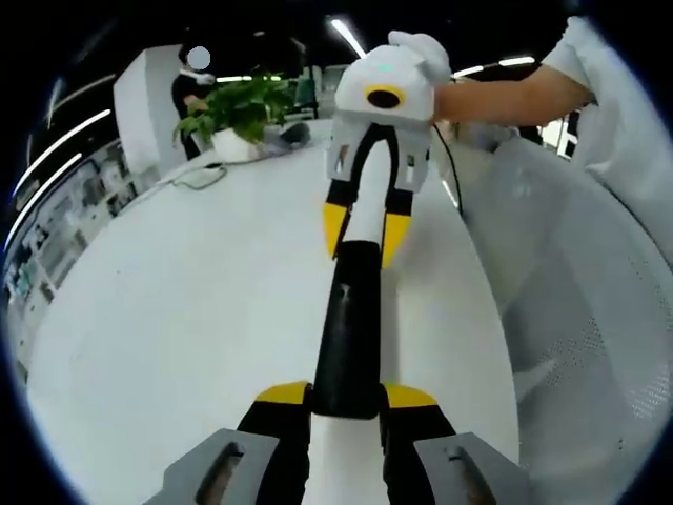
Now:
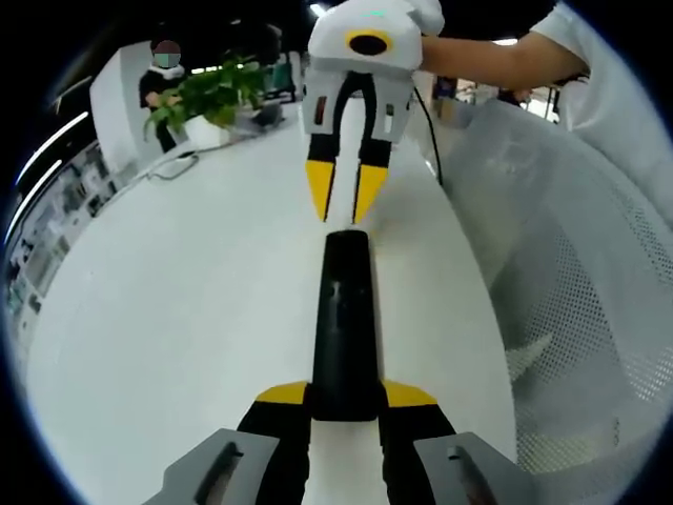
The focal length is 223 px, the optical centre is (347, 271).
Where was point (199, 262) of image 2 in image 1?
[236, 276]
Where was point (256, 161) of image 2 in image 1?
[285, 181]
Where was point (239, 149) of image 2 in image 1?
[266, 166]
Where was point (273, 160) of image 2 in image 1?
[303, 181]
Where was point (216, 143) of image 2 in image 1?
[244, 157]
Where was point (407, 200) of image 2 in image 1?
[429, 231]
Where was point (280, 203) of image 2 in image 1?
[313, 227]
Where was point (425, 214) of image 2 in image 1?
[445, 245]
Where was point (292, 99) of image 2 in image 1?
[315, 115]
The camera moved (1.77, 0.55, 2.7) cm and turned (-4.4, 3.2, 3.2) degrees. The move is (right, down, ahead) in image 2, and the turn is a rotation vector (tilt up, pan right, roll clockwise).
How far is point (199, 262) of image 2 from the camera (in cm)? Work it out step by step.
Match in image 1: (236, 276)
Lens distortion: too large to triangulate
Depth by eye ~ 19.9 cm
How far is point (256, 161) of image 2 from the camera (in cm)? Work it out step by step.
Match in image 1: (285, 181)
Lens distortion: too large to triangulate
Depth by eye ~ 37.6 cm
